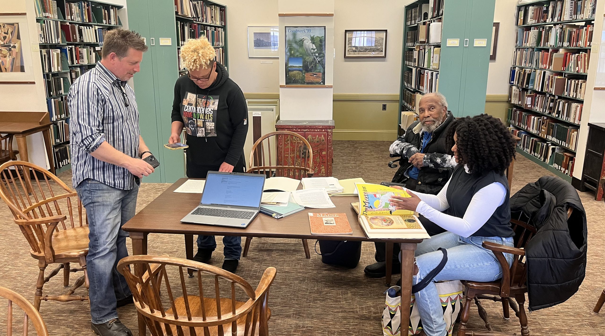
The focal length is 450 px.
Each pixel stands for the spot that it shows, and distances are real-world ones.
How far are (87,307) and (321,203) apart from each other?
1.55m

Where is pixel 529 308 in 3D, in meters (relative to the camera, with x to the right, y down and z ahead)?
(1.04, 0.64, 2.05)

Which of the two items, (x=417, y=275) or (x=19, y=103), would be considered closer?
(x=417, y=275)

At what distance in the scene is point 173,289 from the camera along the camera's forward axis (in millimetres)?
2889

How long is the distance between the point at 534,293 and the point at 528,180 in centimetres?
384

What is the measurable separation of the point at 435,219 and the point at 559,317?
118cm

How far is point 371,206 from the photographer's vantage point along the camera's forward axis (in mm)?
2160

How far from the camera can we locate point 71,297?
255cm

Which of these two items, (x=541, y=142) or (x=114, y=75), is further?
(x=541, y=142)

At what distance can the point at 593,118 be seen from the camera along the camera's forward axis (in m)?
4.84

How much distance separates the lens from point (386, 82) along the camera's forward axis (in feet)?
25.2

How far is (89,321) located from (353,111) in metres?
6.02

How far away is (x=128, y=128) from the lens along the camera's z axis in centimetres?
232

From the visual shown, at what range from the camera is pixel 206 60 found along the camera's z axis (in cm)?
266

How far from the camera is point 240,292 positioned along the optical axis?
2896mm

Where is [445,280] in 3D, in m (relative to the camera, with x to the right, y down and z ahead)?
(0.69, 0.54, 2.16)

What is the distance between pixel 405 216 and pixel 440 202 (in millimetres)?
366

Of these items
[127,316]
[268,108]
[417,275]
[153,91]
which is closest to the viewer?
[417,275]

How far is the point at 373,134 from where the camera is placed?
26.1ft

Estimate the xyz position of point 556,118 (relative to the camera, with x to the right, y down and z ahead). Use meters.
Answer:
(3.40, -0.66, 6.01)

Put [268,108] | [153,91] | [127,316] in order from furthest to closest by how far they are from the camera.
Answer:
1. [268,108]
2. [153,91]
3. [127,316]

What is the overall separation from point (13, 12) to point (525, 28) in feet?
22.9
